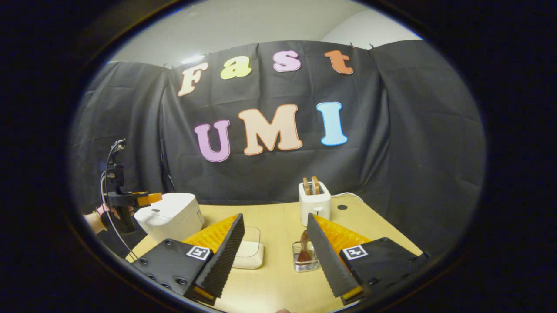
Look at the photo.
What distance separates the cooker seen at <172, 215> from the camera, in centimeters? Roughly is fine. The cooker seen at <172, 215> sits about 35 centimeters away.
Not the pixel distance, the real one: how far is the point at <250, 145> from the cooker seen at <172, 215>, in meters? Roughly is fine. Looks like 0.63 meters.
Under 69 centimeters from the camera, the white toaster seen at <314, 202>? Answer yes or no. yes
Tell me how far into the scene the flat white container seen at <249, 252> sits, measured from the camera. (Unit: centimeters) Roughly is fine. I'd estimate 40 centimeters.
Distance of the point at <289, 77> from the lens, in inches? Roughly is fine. Its depth is about 31 inches.
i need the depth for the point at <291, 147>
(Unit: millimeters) Its depth is about 849 millimeters.
